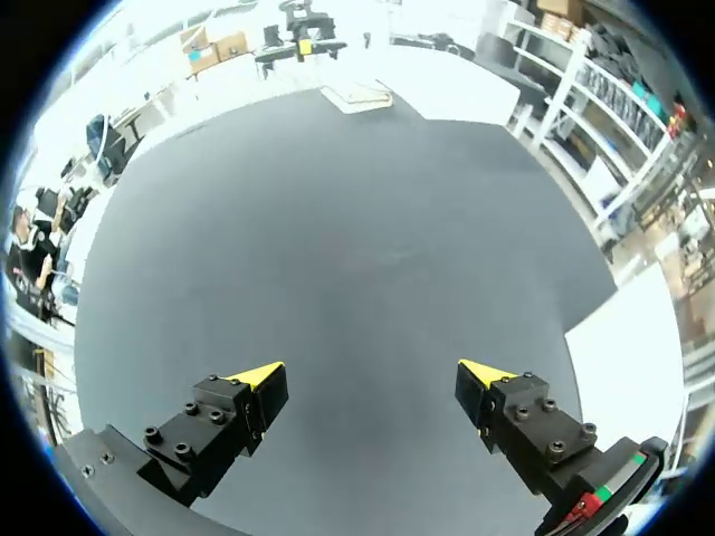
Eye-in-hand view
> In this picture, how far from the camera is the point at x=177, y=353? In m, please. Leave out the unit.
0.229
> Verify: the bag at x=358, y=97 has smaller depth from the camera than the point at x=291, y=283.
no
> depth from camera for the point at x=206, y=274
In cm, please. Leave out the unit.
28.2
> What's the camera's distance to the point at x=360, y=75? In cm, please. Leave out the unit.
64.1
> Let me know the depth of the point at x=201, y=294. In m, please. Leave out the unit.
0.269
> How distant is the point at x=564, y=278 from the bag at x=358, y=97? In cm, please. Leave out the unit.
61.1
